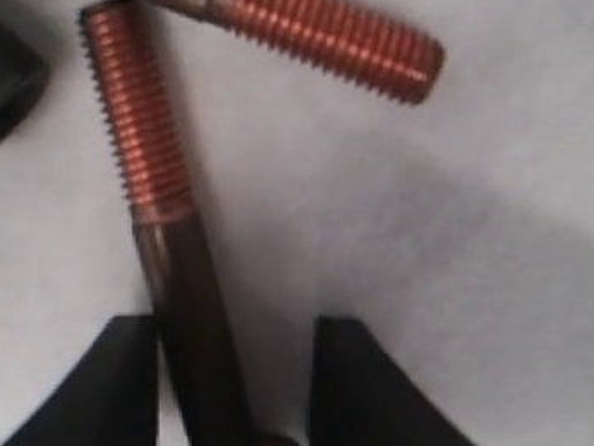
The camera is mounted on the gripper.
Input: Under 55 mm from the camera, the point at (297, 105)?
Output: no
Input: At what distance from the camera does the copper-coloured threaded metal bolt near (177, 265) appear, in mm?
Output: 109
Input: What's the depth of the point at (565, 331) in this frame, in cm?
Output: 11.9
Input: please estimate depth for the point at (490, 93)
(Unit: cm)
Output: 10.9
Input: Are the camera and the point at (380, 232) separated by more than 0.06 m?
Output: yes
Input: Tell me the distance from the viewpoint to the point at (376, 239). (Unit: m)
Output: 0.117
